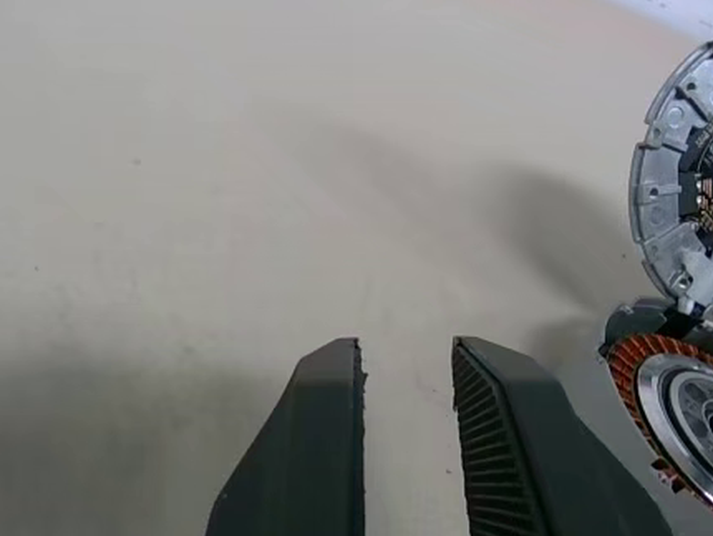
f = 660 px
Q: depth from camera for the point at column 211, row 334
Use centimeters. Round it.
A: Looks like 15 cm.
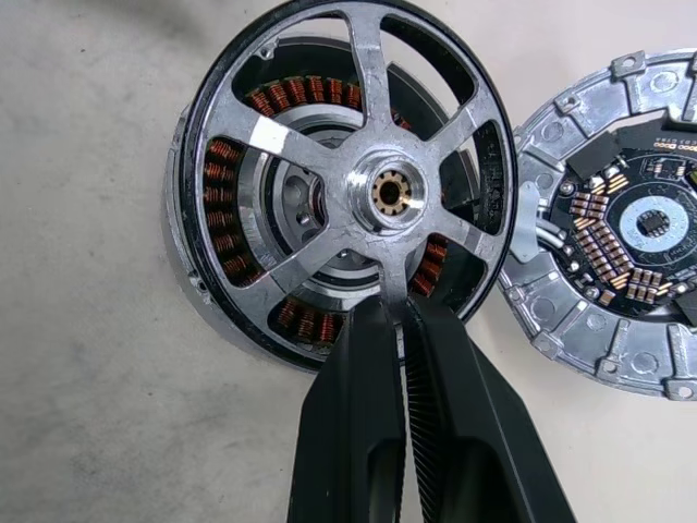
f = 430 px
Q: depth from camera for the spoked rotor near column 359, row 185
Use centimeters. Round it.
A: Looks like 9 cm.
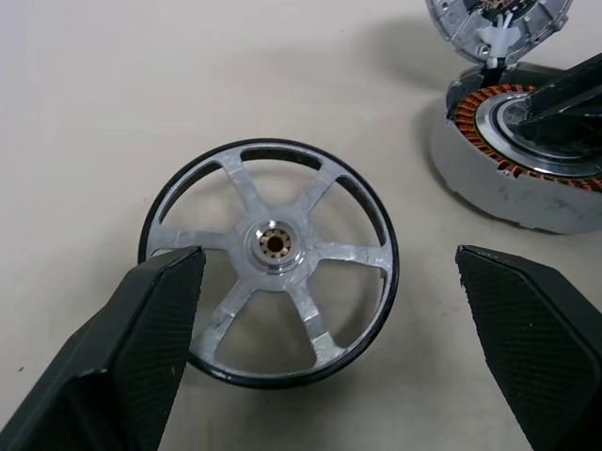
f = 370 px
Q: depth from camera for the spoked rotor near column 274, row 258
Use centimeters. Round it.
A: Looks like 11 cm.
